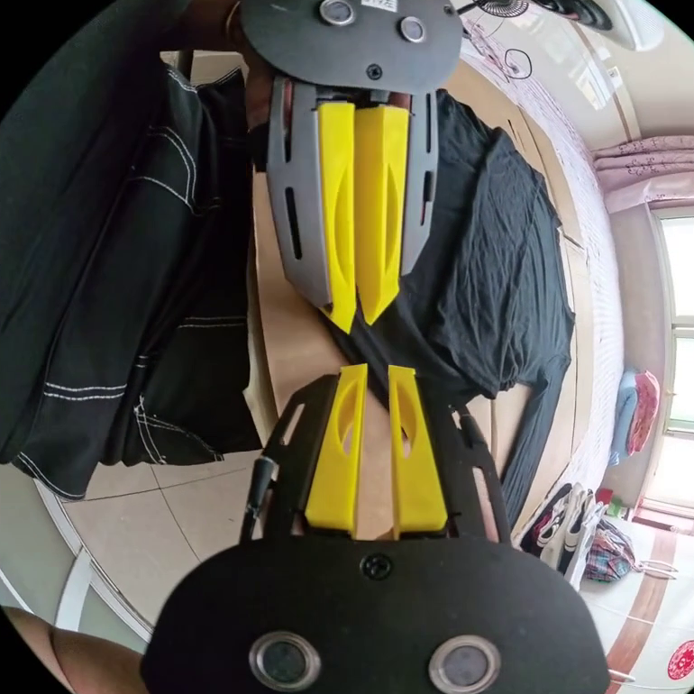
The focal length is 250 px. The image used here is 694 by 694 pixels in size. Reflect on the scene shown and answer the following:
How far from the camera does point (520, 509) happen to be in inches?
17.04

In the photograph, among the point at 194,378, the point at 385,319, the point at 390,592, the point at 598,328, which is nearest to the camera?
the point at 390,592

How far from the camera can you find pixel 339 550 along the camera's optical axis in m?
0.044

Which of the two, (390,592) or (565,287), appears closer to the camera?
(390,592)

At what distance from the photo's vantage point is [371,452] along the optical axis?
0.260m

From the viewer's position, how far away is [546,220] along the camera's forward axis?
0.528 meters

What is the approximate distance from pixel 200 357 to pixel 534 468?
70.5cm

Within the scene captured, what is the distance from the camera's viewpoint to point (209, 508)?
34.11 inches

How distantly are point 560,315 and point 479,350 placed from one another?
0.464 meters

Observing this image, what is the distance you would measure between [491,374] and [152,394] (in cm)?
41.5

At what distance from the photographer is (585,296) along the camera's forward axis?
28.59 inches

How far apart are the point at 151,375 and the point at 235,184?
20.3cm

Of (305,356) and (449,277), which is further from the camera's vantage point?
(449,277)

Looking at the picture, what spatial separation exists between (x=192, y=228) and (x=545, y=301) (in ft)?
2.221

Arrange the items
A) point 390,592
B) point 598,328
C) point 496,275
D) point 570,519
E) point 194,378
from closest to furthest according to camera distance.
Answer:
1. point 390,592
2. point 194,378
3. point 496,275
4. point 570,519
5. point 598,328

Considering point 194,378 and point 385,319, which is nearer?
point 194,378

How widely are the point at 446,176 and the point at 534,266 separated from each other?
304 millimetres

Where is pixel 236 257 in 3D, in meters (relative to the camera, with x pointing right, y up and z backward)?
(-0.111, 0.090, -0.234)

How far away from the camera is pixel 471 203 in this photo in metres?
0.339

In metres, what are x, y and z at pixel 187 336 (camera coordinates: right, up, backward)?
(-0.156, 0.013, -0.223)

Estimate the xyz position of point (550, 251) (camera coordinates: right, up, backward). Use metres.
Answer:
(0.537, 0.277, -0.519)

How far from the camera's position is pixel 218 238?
221mm

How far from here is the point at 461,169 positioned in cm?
34.3
